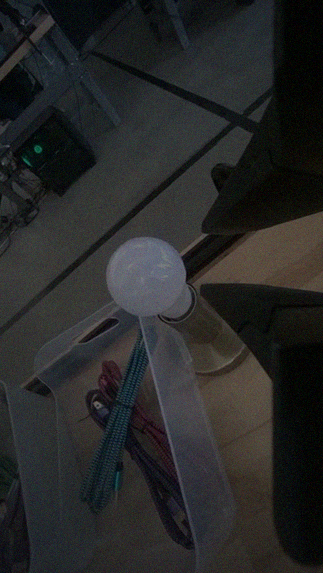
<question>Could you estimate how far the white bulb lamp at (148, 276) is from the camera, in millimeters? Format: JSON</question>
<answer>{"estimate_mm": 198}</answer>
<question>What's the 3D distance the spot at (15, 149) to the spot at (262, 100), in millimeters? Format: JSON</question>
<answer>{"estimate_mm": 1899}</answer>
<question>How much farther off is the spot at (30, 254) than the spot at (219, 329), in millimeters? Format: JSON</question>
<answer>{"estimate_mm": 2153}</answer>
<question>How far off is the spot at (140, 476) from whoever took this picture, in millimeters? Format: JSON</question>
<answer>{"estimate_mm": 276}</answer>
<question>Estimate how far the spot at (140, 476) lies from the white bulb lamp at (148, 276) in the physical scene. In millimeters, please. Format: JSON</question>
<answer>{"estimate_mm": 204}</answer>
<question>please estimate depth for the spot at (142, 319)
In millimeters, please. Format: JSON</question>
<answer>{"estimate_mm": 235}</answer>
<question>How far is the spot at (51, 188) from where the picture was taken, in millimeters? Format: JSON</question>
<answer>{"estimate_mm": 2641}</answer>
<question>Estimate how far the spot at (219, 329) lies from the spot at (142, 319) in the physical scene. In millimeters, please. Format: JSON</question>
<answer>{"estimate_mm": 89}</answer>
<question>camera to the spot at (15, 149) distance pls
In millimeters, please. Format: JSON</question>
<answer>{"estimate_mm": 2360}</answer>
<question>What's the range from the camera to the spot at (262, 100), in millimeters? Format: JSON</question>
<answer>{"estimate_mm": 1792}</answer>
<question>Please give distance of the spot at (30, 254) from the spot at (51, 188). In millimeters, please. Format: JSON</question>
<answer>{"estimate_mm": 661}</answer>
